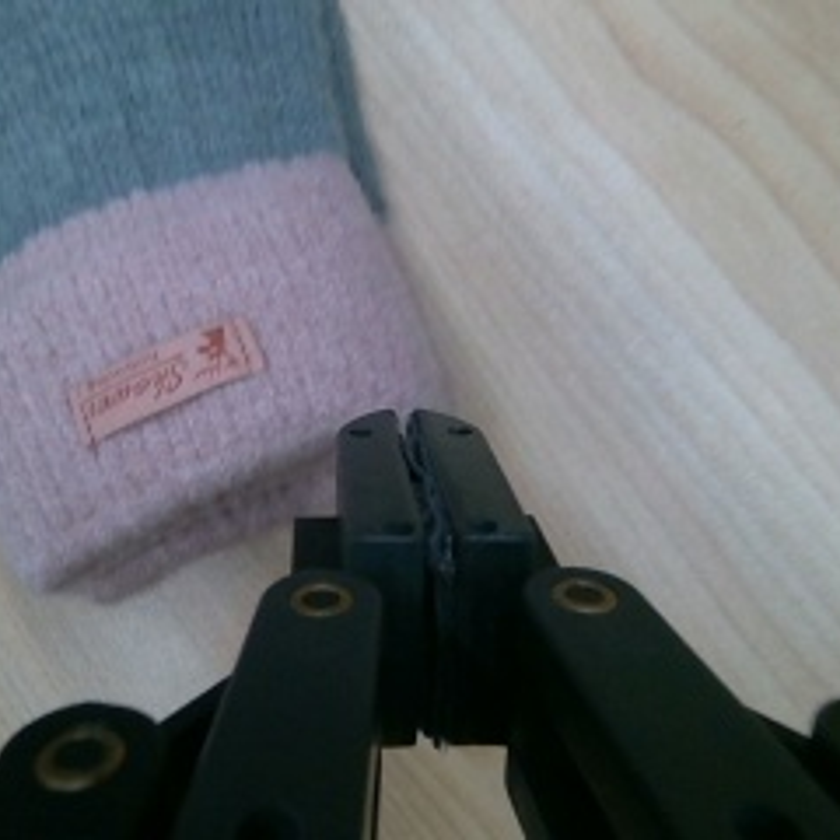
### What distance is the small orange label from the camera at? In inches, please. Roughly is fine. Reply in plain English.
It's about 5 inches away.

